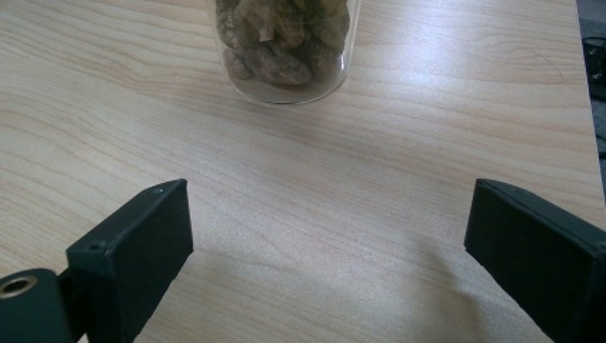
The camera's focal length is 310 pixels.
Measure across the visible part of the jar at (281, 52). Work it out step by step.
Actual size ≈ 5.8 cm
Opposite edges: (220, 52), (352, 52)
Size in the image = 352 − 220 = 132 px
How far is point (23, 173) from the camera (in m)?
0.12
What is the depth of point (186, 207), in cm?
8.1
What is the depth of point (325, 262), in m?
0.11
